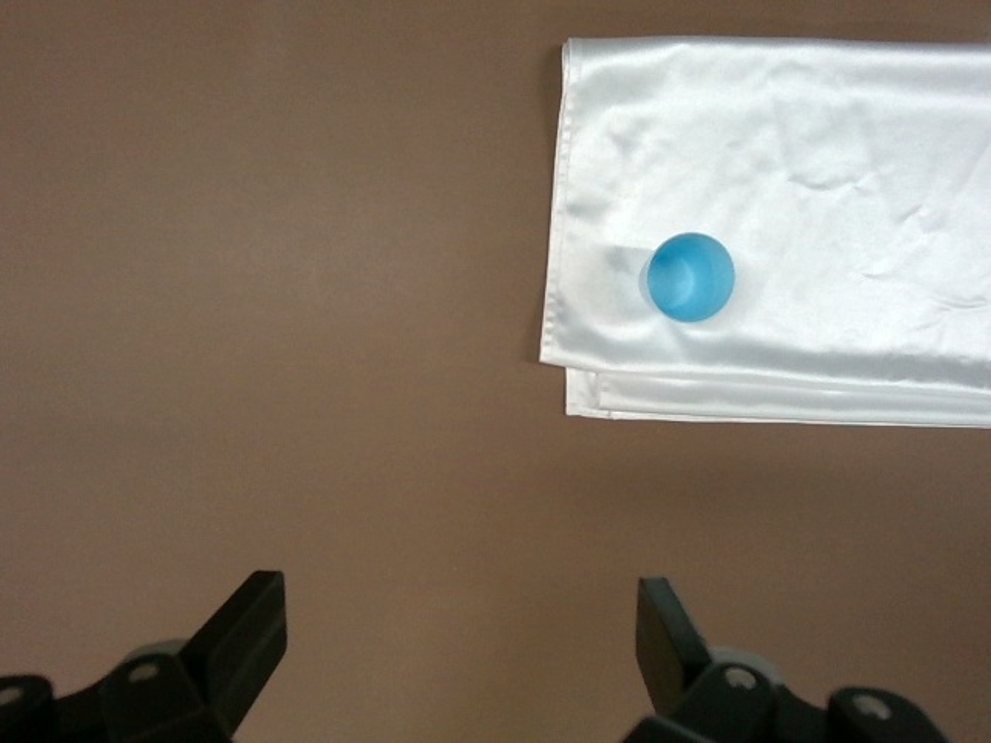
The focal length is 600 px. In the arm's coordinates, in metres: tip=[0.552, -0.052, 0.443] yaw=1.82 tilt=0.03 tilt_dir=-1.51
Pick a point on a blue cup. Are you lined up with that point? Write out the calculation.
Blue cup: at (689, 271)
Spot straight below the gripper: (505, 404)
Error right in the picture ≈ 0.161 m
Error up in the picture ≈ 0.121 m
Picture right, in the arm's axes = (cos(yaw), sin(yaw)) = (cos(1.82), sin(1.82)) = (-0.247, 0.969)
Picture up, in the arm's axes = (-sin(yaw), cos(yaw)) = (-0.969, -0.247)
Move = error right * picture right + error up * picture up = 0.161 * (-0.247, 0.969) + 0.121 * (-0.969, -0.247) = (-0.157, 0.126) m
Goal = tip + move = (0.552, -0.052) + (-0.157, 0.126) = (0.395, 0.074) m
Length of the move = sqrt((-0.157)^2 + 0.126^2) = 0.201 m
Lined up (within 0.02 m)? 0.201 >= 0.02, so no
